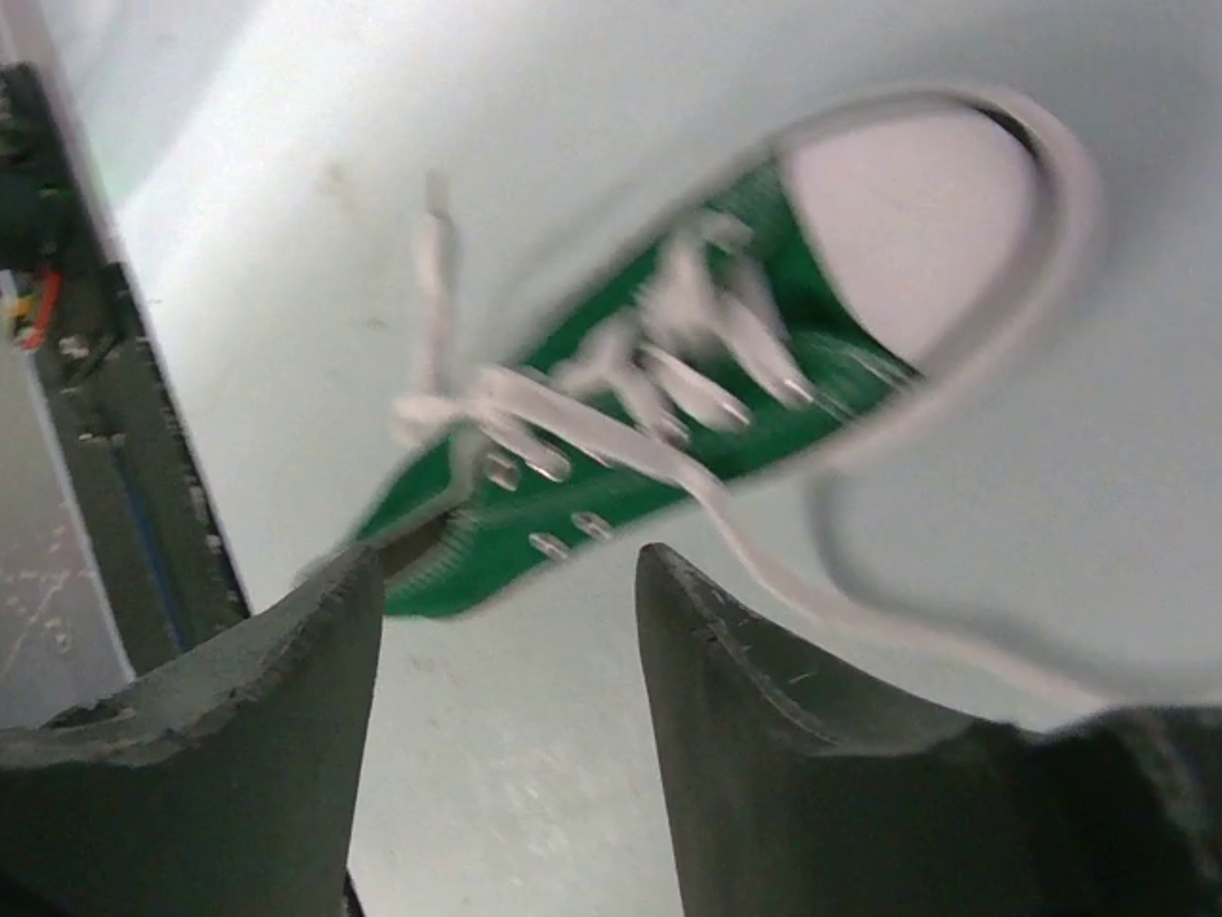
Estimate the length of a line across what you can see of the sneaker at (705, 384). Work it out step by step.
Physical size ≈ 19.6 cm
Edges: (410, 458), (1060, 296)
Size in pixels = √((1060 - 410)² + (458 - 296)²) = 670 px
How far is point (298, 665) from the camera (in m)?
0.09
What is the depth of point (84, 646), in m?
0.53
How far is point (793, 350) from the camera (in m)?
0.21
